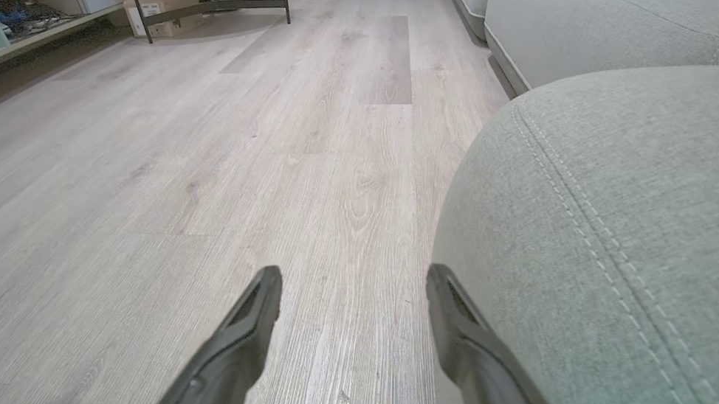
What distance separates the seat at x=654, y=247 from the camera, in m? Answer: About 0.143 meters
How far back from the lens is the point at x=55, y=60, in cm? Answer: About 170.5 centimeters
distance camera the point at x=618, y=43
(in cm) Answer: About 54.5 centimeters
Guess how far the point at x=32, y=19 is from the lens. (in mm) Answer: About 1480 millimeters
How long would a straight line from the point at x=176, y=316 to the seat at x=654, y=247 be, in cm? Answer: About 56.9 centimeters
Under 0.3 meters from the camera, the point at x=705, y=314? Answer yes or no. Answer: Yes
